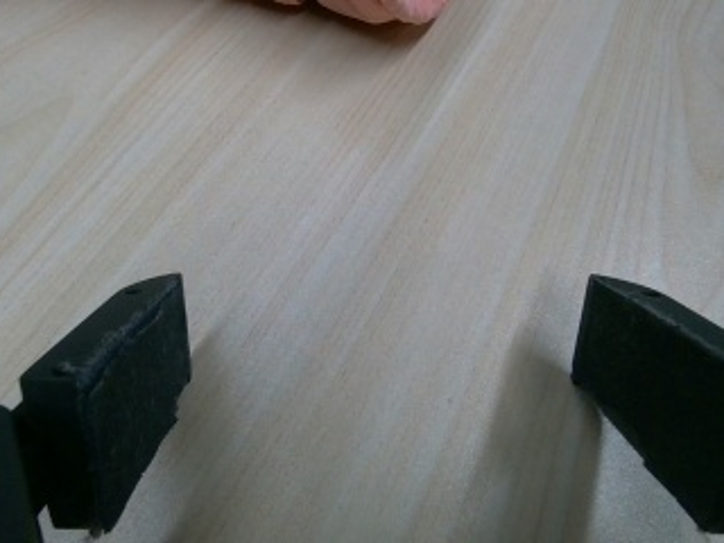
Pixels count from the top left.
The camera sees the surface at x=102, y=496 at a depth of 6.2 centimetres.
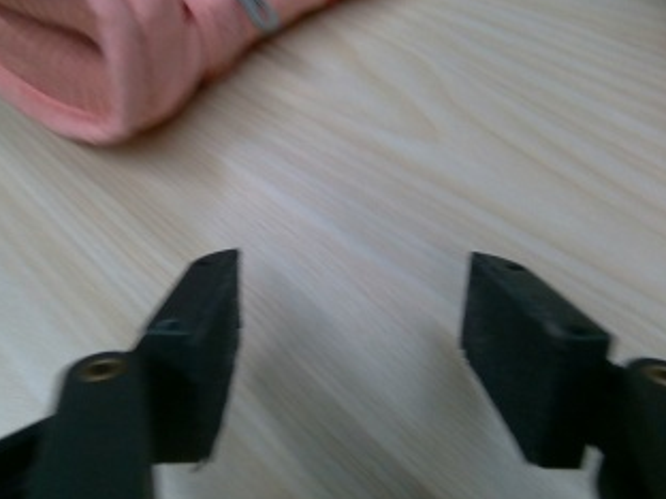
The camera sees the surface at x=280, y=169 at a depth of 14.2 centimetres.
